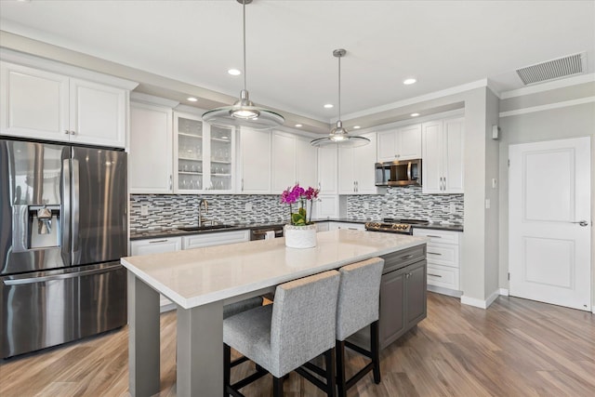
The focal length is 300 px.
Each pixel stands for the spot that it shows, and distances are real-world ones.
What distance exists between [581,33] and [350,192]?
3.39m

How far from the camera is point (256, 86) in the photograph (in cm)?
370

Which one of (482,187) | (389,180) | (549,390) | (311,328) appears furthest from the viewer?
(389,180)

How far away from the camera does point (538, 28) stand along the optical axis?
2.43m

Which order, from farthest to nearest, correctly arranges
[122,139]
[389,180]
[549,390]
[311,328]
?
[389,180]
[122,139]
[549,390]
[311,328]

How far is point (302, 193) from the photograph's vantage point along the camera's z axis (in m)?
2.26

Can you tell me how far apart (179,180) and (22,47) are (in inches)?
73.7

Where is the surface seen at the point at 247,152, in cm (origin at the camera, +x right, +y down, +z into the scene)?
(-74, -69, 446)

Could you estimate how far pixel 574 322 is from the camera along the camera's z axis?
3.11 m

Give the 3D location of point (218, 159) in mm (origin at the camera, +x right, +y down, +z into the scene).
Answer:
(-1116, -555, 4242)

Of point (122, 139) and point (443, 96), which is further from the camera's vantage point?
point (443, 96)

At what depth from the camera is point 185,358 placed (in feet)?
4.20

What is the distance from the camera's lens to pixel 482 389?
2.04 meters

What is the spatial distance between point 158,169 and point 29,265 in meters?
1.52

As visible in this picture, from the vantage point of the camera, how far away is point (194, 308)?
4.12 feet

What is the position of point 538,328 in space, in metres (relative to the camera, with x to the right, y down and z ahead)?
(2.39, 1.29, 2.96)

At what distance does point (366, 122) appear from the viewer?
15.5 ft

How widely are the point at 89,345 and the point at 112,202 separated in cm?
129

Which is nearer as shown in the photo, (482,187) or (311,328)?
(311,328)

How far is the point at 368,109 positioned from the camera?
463 centimetres

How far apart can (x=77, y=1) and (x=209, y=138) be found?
2.10 m

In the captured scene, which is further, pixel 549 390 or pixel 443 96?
pixel 443 96

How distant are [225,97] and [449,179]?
3.19 m
